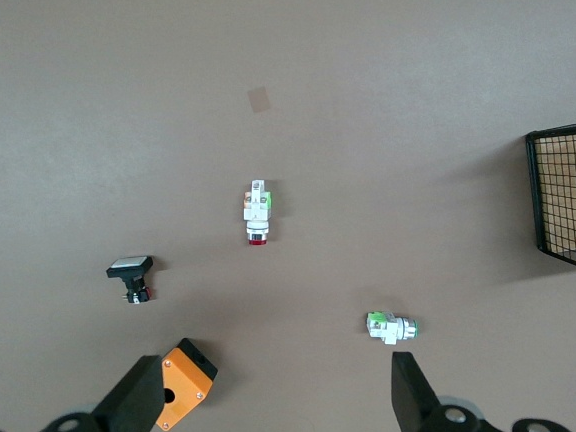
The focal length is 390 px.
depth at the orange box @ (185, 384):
49 cm.
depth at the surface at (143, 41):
50 cm.
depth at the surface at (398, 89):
49 cm.
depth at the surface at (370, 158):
50 cm.
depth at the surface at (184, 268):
54 cm.
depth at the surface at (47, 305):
56 cm.
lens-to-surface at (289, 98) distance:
50 cm.
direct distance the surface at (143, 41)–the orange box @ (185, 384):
44 cm.
